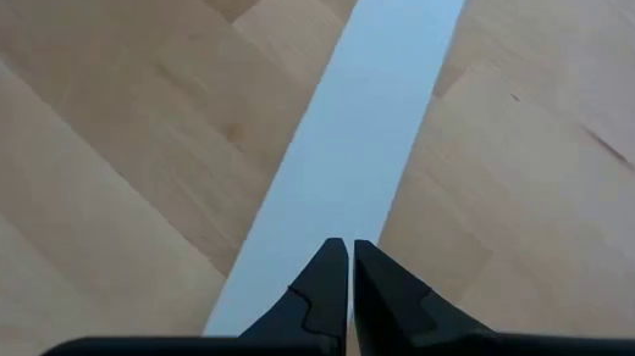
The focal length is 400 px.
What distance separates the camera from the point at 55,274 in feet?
0.514

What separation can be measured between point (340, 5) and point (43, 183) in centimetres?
16.9

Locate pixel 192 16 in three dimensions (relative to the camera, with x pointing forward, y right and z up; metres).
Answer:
(0.202, -0.064, 0.082)

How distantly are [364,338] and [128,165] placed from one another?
0.441 feet

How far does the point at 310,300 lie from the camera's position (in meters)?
0.069

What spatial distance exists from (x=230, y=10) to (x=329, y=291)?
0.178 metres

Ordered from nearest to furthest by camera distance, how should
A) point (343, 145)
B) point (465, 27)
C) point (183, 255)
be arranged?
1. point (183, 255)
2. point (343, 145)
3. point (465, 27)

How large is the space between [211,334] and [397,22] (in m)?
0.179

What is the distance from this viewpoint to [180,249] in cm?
16.7

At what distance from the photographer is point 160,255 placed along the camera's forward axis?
16.5 cm

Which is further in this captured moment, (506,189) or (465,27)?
(465,27)

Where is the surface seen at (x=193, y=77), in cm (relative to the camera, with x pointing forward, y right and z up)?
(19.2, -6.0, 4.9)

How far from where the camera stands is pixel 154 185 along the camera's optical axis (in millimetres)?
173

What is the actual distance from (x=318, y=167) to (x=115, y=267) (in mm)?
97

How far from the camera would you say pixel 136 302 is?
6.22 inches

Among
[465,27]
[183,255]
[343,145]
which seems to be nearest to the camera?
[183,255]

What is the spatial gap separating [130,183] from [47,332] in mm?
66

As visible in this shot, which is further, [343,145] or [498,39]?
[498,39]

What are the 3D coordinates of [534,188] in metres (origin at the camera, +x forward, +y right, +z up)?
(0.200, 0.108, -0.005)

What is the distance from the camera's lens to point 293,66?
201mm

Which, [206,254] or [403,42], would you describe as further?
[403,42]

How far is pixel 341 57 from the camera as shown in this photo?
0.204 m

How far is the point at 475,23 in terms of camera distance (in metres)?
0.226
